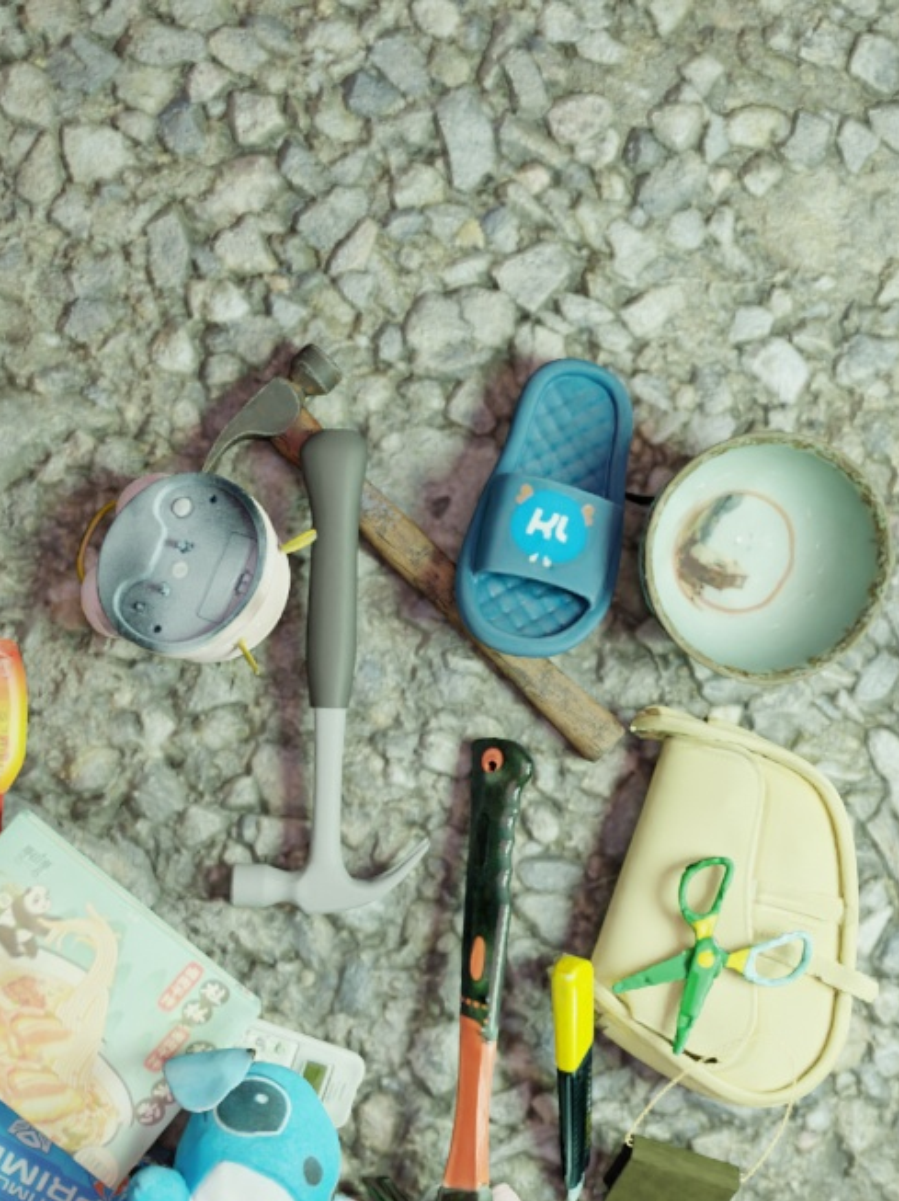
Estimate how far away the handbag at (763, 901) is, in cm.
108.0
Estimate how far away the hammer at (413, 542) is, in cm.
111.2
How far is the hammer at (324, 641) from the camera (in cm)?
108.2
